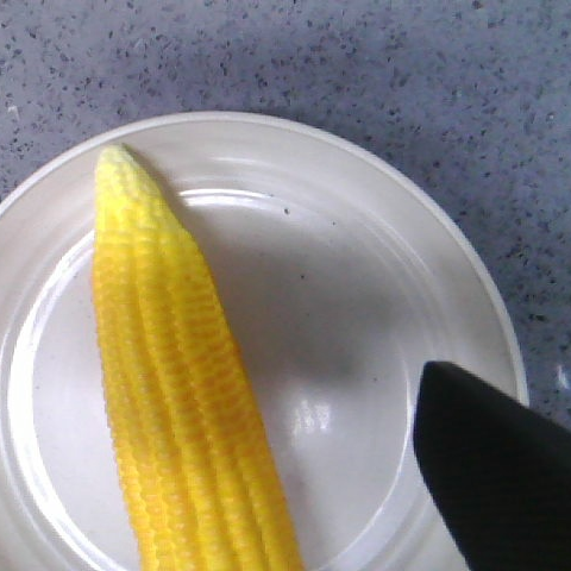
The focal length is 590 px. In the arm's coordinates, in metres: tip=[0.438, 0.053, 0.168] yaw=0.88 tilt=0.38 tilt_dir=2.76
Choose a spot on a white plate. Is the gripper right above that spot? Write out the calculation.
White plate: at (352, 284)
Going straight down, the gripper lands at: (219, 363)
Error right in the image ≈ 0.043 m
Error up in the image ≈ 0.020 m
Image right, in the arm's axes = (cos(yaw), sin(yaw)) = (cos(0.88), sin(0.88)) = (0.637, 0.771)
Image up, in the arm's axes = (-sin(yaw), cos(yaw)) = (-0.771, 0.637)
Move = error right × image right + error up × image up = 0.043 × (0.637, 0.771) + 0.020 × (-0.771, 0.637) = (0.012, 0.046) m
New position = tip + move = (0.438, 0.053) + (0.012, 0.046) = (0.450, 0.099) m
Length of the move = √(0.012² + 0.046²) = 0.048 m
Lined up (within 0.02 m)? 0.048 ≥ 0.02, so no
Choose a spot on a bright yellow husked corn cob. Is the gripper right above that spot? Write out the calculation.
Bright yellow husked corn cob: at (205, 500)
Going straight down, the gripper lands at: (219, 363)
Error right in the image ≈ -0.004 m
Error up in the image ≈ -0.038 m
Image right, in the arm's axes = (cos(yaw), sin(yaw)) = (cos(0.88), sin(0.88)) = (0.637, 0.771)
Image up, in the arm's axes = (-sin(yaw), cos(yaw)) = (-0.771, 0.637)
Move = error right × image right + error up × image up = -0.004 × (0.637, 0.771) + (-0.038) × (-0.771, 0.637) = (0.027, -0.027) m
New position = tip + move = (0.438, 0.053) + (0.027, -0.027) = (0.465, 0.026) m
Length of the move = √(0.027² + (-0.027)²) = 0.038 m
Lined up (within 0.02 m)? 0.038 ≥ 0.02, so no
